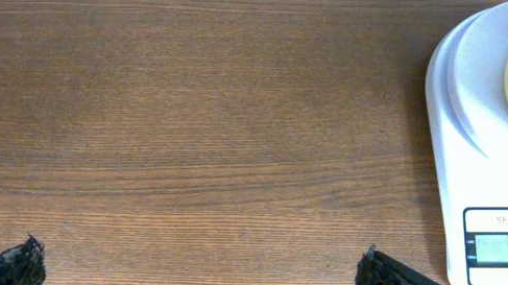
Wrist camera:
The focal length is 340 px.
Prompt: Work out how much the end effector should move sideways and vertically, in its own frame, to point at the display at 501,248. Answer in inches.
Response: To center the display at 501,248 on the tool axis, the gripper moves 8.2 inches right and 3.8 inches down.

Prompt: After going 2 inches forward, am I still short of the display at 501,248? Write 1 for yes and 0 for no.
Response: 1

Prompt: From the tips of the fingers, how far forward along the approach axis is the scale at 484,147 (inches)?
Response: Ignoring sideways offset, the scale at 484,147 is ahead of the fingertips along the gripper's pointing direction by 5.7 inches.

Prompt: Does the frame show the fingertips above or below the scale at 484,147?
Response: In the frame, the fingertips are below the scale at 484,147.

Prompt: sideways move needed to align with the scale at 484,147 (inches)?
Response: The lateral move that lines the hand up with the scale at 484,147 is 7.8 inches right.

